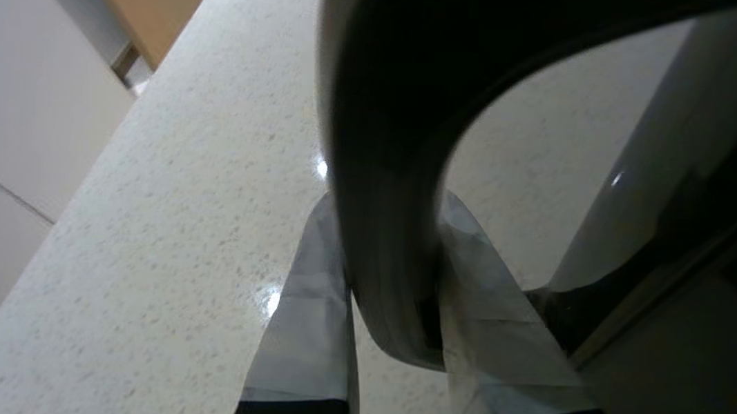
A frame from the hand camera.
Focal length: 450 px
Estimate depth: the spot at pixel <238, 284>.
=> Around 0.261 metres
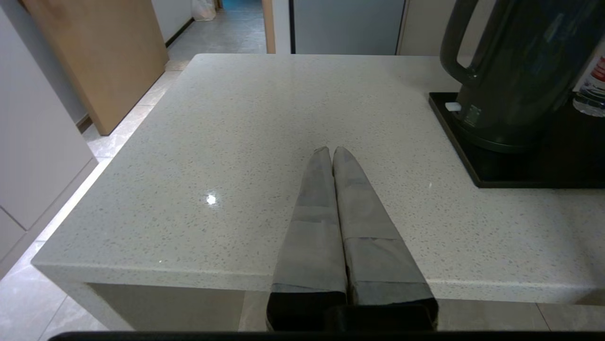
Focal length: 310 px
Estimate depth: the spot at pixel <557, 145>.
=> Around 0.449 metres
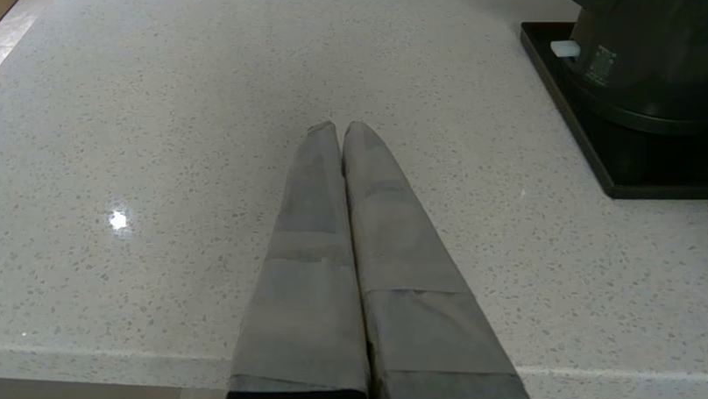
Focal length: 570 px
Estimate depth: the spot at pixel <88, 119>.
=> Around 0.459 metres
